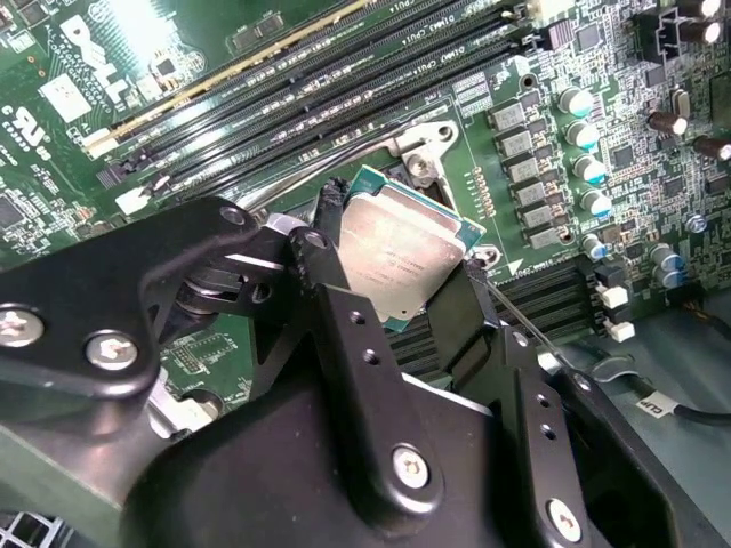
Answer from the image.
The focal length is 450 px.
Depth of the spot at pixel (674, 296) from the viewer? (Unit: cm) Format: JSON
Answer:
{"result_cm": 20.2}
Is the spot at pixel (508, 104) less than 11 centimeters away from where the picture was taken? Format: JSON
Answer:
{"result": false}
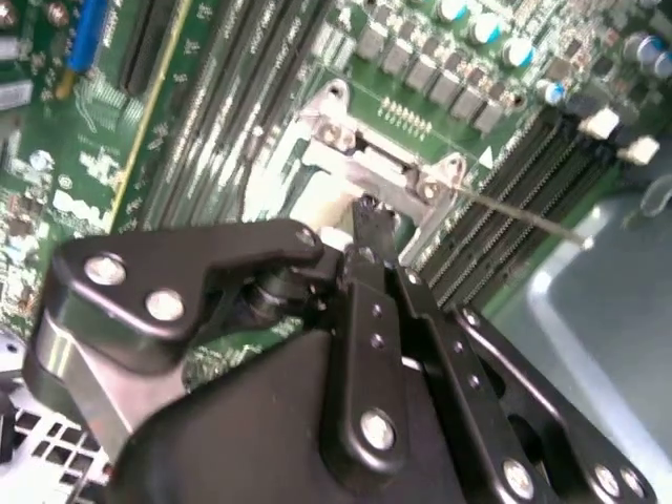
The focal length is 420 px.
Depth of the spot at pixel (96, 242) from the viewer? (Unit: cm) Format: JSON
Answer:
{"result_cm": 7.3}
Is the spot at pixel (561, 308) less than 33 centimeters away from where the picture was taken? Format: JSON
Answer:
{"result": true}
